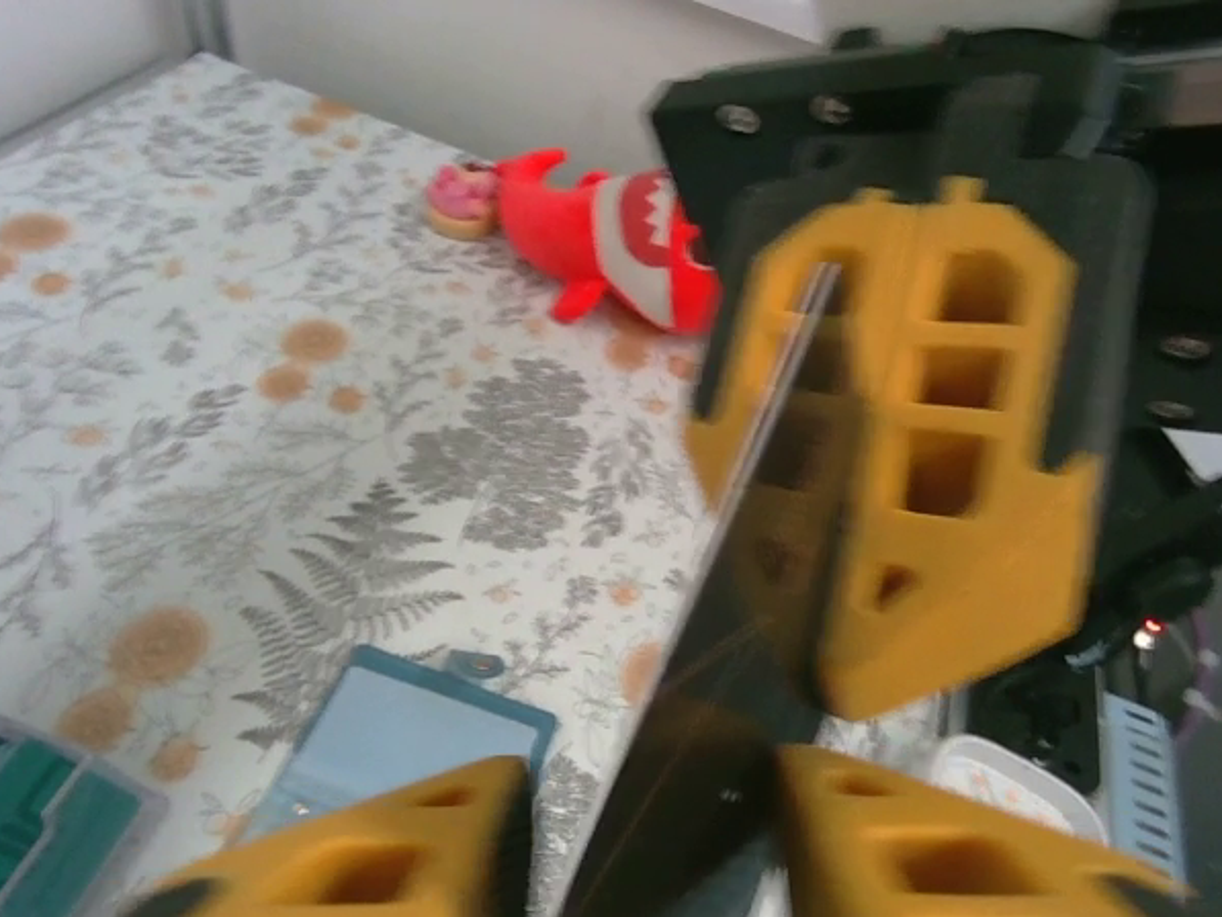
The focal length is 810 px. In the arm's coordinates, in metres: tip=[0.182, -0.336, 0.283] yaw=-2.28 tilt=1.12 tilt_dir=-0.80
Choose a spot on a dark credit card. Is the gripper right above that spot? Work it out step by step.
Dark credit card: pixel (688, 799)
Going straight down, the gripper lands at: (652, 791)
Gap right in the picture ≈ 0.000 m
Gap up in the picture ≈ -0.006 m
Picture right, in the arm's axes = (cos(yaw), sin(yaw)) = (cos(-2.28), sin(-2.28)) = (-0.651, -0.759)
Picture up, in the arm's axes = (-sin(yaw), cos(yaw)) = (0.759, -0.651)
Move = gap right × picture right + gap up × picture up = 0.000 × (-0.651, -0.759) + (-0.006) × (0.759, -0.651) = (-0.005, 0.004) m
Goal = tip + move = (0.182, -0.336) + (-0.005, 0.004) = (0.177, -0.332) m
Length of the move = √((-0.005)² + 0.004²) = 0.006 m
Lined up (within 0.02 m)? 0.006 < 0.02, so yes
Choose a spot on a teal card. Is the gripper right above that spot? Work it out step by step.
Teal card: pixel (41, 840)
Going straight down, the gripper lands at: (652, 791)
Gap right in the picture ≈ -0.179 m
Gap up in the picture ≈ 0.051 m (as if seen from straight overhead; perspective puts the point's pixel below the landing spot)
Picture right, in the arm's axes = (cos(yaw), sin(yaw)) = (cos(-2.28), sin(-2.28)) = (-0.651, -0.759)
Picture up, in the arm's axes = (-sin(yaw), cos(yaw)) = (0.759, -0.651)
Move = gap right × picture right + gap up × picture up = -0.179 × (-0.651, -0.759) + 0.051 × (0.759, -0.651) = (0.155, 0.103) m
Goal = tip + move = (0.182, -0.336) + (0.155, 0.103) = (0.337, -0.233) m
Length of the move = √(0.155² + 0.103²) = 0.186 m
Lined up (within 0.02 m)? 0.186 ≥ 0.02, so no
